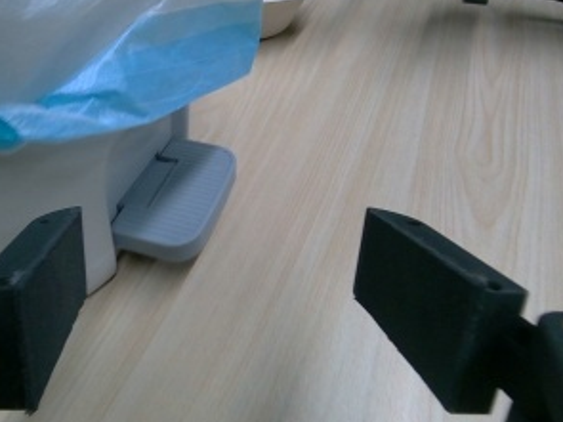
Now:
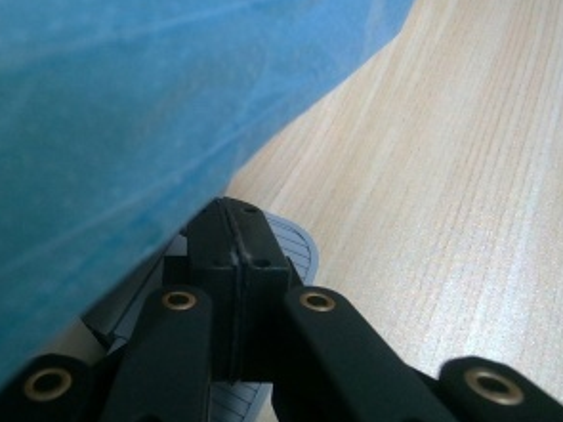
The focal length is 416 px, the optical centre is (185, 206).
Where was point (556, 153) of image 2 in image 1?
[363, 145]
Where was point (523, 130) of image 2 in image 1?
[348, 134]
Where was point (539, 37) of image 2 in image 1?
[362, 87]
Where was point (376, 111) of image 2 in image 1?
[271, 126]
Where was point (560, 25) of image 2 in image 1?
[373, 81]
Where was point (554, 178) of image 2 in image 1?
[360, 156]
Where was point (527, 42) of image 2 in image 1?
[356, 90]
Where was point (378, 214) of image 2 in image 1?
[270, 176]
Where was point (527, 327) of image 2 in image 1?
[339, 219]
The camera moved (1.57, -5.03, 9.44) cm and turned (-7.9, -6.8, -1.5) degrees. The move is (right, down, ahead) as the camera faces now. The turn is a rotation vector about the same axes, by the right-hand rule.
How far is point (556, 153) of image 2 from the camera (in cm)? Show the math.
Same point in image 1: (363, 145)
Lens distortion: small
Without the rotation = (363, 145) rotated by (7.9, 6.8, 1.5) degrees = (434, 85)
Parallax in x = 434 - 556 = -122 px
Pixels from centre = 434 - 185 = 249 px
Depth = (focal length · move right - pixels from centre · move ahead) / parallax = (416 · 1.57 - 249 · 9.44) / (-122) = (653.12 - 2350.56) / (-122) = -1697.44 / (-122) = 13.9 cm
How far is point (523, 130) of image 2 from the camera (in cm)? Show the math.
Same point in image 1: (348, 134)
Lens distortion: small
Without the rotation = (348, 134) rotated by (7.9, 6.8, 1.5) degrees = (418, 72)
Parallax in x = 418 - 523 = -105 px
Pixels from centre = 418 - 185 = 233 px
Depth = (focal length · move right - pixels from centre · move ahead) / parallax = (416 · 1.57 - 233 · 9.44) / (-105) = (653.12 - 2199.52) / (-105) = -1546.4 / (-105) = 14.7 cm
